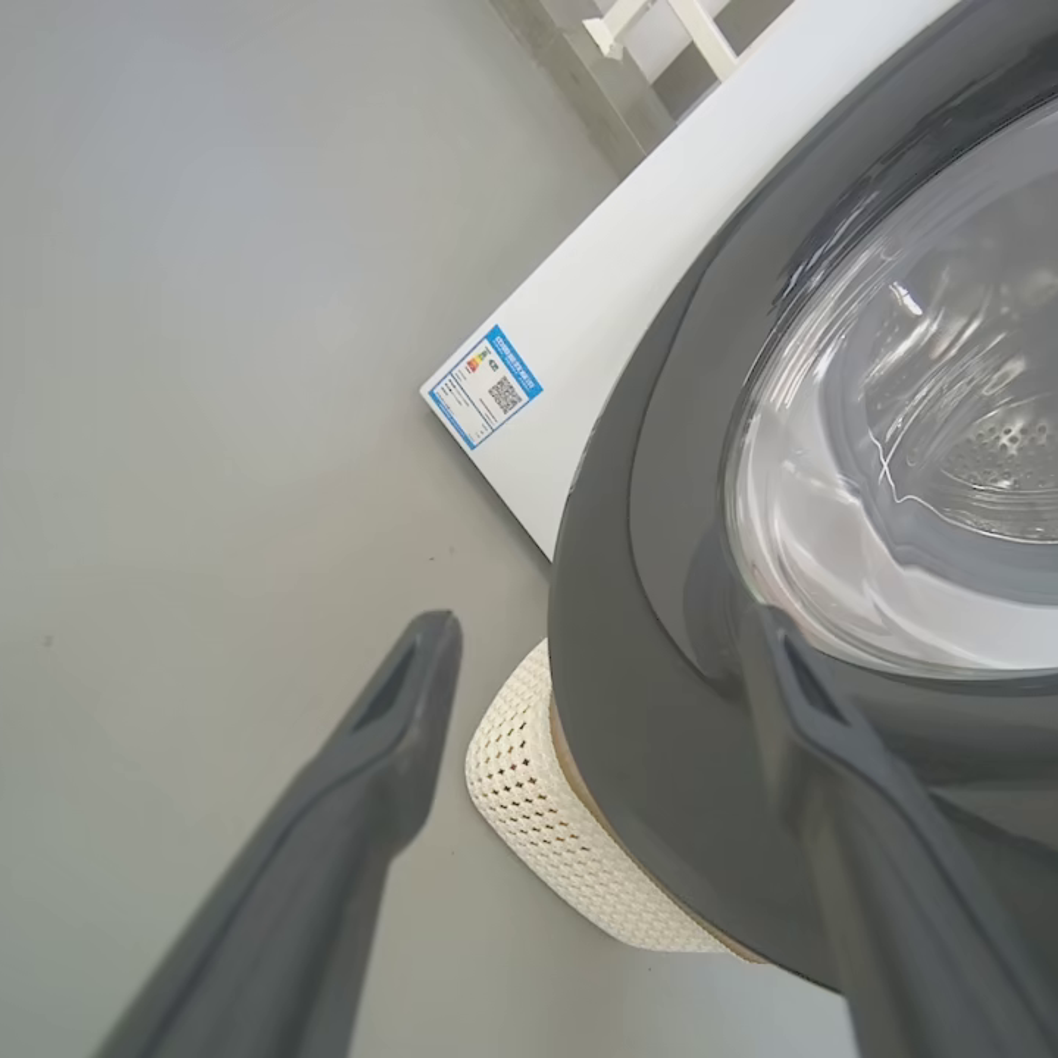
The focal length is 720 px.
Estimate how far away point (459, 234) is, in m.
0.761
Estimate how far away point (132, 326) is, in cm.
47.6
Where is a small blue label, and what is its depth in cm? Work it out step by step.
Location: (485, 391)
Edges: (459, 358), (510, 418)
Size in pixels = √((510 - 459)² + (418 - 358)²) = 79 px
Real size ≈ 6.7 cm
Distance = focal length · real size / size in pixels = 720 · 6.7 / 79 = 61.1 cm
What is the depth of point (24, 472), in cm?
40.5
